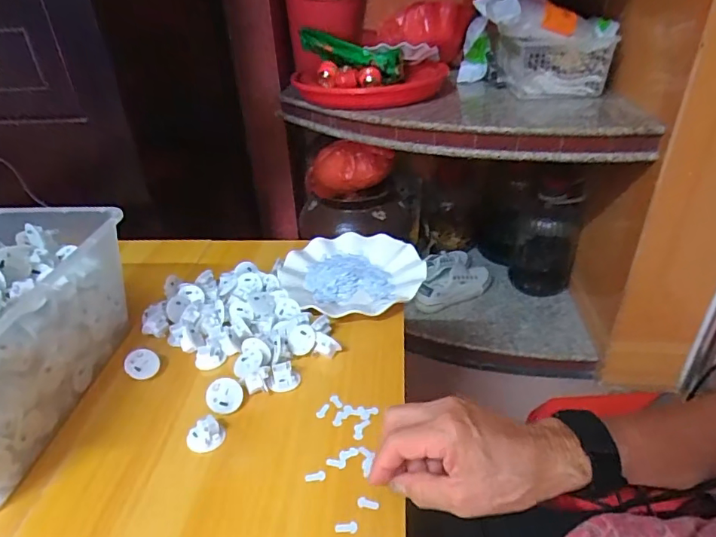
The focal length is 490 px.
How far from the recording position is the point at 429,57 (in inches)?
45.11

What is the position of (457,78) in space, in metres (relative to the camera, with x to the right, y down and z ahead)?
(0.237, -0.454, 1.182)

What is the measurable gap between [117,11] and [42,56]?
0.815 ft

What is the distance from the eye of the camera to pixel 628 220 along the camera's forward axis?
3.645ft

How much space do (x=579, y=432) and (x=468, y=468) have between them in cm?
8.7

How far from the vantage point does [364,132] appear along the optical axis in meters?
1.04

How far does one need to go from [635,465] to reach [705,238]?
2.492 feet

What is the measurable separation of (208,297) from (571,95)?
846mm

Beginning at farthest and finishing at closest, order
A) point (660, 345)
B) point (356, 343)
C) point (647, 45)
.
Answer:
point (660, 345) > point (647, 45) > point (356, 343)

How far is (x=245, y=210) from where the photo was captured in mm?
1479

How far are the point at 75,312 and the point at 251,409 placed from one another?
0.19 meters

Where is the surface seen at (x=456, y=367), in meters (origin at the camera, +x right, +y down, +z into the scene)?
(0.243, 0.246, 1.216)

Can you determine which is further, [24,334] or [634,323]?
[634,323]

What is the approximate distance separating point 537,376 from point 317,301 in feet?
2.59

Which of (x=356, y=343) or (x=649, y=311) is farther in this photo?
(x=649, y=311)

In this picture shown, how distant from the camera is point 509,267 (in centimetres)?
144.4

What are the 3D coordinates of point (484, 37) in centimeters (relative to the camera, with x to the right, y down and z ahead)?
(29.2, -53.3, 114.2)

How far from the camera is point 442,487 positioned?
33.7 centimetres

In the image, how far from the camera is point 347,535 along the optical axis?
359 mm

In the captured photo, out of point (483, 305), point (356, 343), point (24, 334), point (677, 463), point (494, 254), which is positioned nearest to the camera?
point (677, 463)

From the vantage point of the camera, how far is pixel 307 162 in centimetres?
130.2

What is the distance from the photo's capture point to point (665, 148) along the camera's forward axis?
84.6 cm
